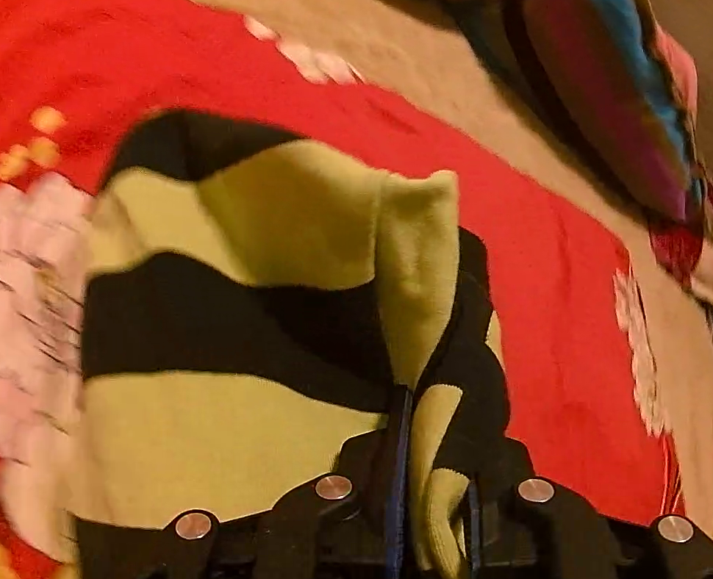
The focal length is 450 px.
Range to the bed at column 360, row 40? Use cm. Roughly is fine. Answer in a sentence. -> Relative to the camera, the bed at column 360, row 40 sits at a depth of 47 centimetres.
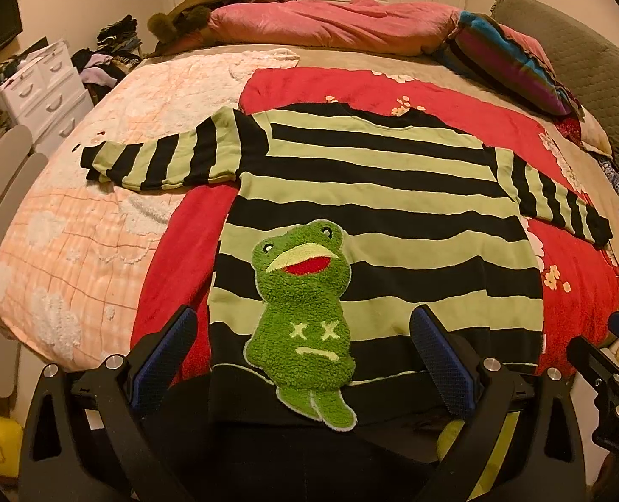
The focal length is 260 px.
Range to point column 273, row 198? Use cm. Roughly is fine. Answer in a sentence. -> Relative to the camera, point column 273, row 198 sits at a depth of 32 centimetres.
